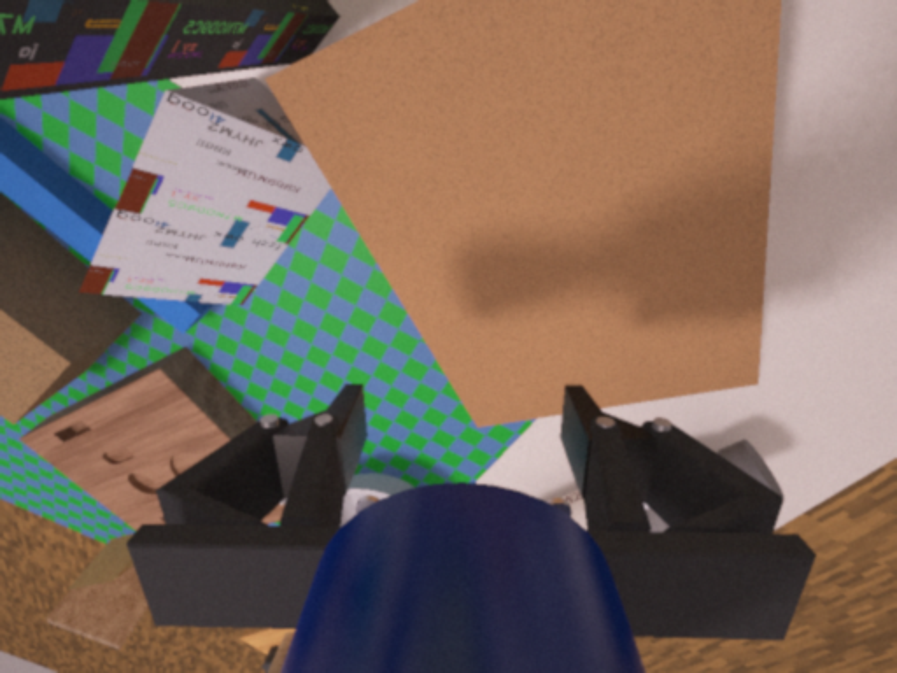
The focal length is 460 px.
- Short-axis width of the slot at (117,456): 1.2 centimeters
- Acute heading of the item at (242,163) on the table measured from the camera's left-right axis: 47 degrees
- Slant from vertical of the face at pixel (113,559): 0 degrees
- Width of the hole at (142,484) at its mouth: 2.3 centimeters
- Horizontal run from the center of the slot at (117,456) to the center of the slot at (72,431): 3.2 centimeters
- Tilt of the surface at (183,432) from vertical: 90 degrees
